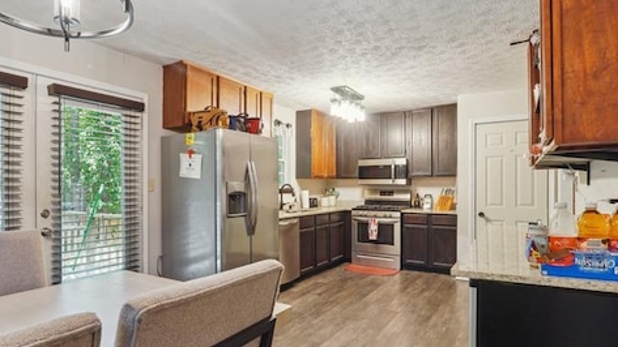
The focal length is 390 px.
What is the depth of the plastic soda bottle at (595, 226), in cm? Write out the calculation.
Endpoints: (593, 203), (593, 248)
Physical span ≈ 18.4 cm
Span in pixels = 248 − 203 = 45 px
Distance from the camera = focal length × physical span / span in pixels = 390 × 18.4 / 45 = 159.5 cm
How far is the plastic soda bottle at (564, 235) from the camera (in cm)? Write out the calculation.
Endpoints: (563, 202), (563, 261)
Physical span ≈ 24.1 cm
Span in pixels = 261 − 202 = 59 px
Distance from the camera = focal length × physical span / span in pixels = 390 × 24.1 / 59 = 159.3 cm
